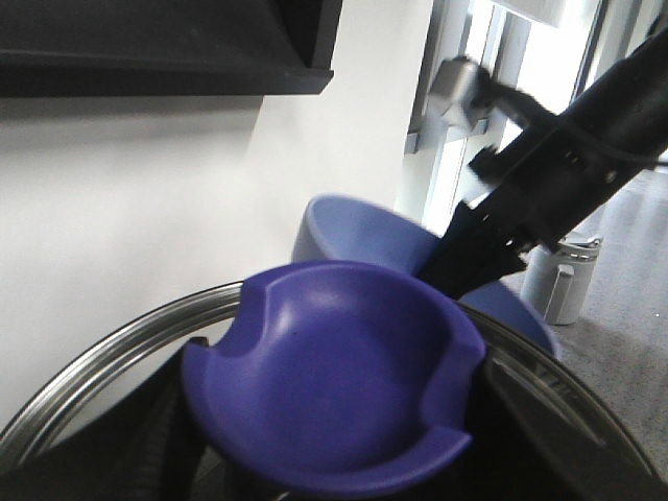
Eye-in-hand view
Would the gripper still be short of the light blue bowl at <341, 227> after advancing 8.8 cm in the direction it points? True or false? True.
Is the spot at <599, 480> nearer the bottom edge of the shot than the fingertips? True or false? True.
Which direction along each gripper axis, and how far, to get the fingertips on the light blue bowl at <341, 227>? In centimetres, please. Go 0.8 cm right, 3.8 cm down and 20.1 cm forward.
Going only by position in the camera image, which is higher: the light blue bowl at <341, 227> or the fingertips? The light blue bowl at <341, 227> is higher in the camera image.
